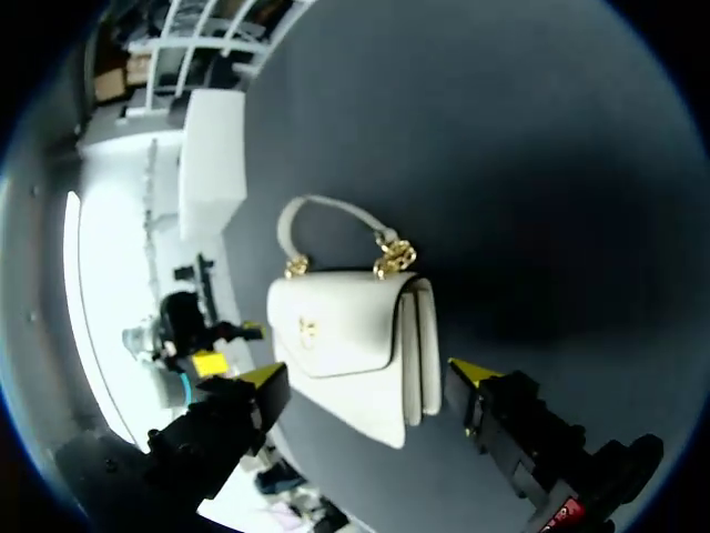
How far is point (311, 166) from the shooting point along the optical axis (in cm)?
25.7

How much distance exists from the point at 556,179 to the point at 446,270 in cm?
10.3

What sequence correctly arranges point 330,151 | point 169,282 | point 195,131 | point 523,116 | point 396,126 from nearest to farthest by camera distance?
point 523,116, point 396,126, point 330,151, point 195,131, point 169,282

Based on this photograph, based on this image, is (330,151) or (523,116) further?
(330,151)

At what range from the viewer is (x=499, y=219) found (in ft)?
0.431

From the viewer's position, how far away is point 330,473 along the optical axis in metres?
0.443

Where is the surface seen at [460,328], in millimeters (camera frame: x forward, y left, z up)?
(163, -70, -39)

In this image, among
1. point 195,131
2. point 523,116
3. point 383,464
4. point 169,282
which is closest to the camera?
point 523,116

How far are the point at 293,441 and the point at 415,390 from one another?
665 millimetres

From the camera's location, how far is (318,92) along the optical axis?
0.742ft

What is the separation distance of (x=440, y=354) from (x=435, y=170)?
0.144 metres

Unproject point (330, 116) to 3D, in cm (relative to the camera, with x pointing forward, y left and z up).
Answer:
(22.0, 4.1, 18.0)

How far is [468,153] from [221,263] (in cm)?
81.3

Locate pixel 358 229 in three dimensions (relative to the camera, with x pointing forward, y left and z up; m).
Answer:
(0.220, 0.007, 0.044)

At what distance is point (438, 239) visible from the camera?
0.544 feet

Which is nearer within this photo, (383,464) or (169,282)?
(383,464)

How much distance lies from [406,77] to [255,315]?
0.533 metres

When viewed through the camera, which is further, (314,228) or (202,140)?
(202,140)

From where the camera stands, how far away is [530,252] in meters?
0.120

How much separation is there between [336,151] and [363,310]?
17.0cm

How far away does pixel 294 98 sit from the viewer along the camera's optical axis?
26.3 centimetres

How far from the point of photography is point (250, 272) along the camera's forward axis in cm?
47.2

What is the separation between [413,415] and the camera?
6.17 inches
